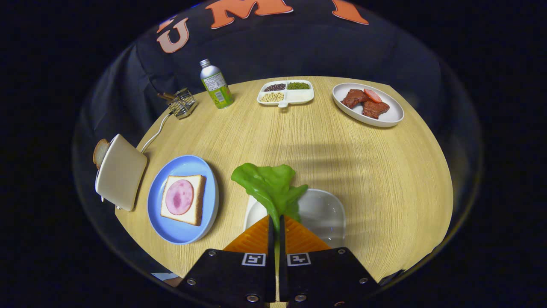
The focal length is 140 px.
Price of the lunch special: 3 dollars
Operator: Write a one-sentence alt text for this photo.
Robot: A robot gripper holds a green leaf over a wooden table set with various foods.
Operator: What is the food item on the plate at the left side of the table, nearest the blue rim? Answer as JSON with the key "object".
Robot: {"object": "slice of bread with a round pink slice on top"}
Operator: Is the leafy greens at (269, 186) less than 9 centimeters away from where the picture was taken? (yes/no)
Robot: No.
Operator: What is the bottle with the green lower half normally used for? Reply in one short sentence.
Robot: It is normally used for holding a drink.
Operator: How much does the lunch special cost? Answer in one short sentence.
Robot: The lunch special costs 3 dollars.
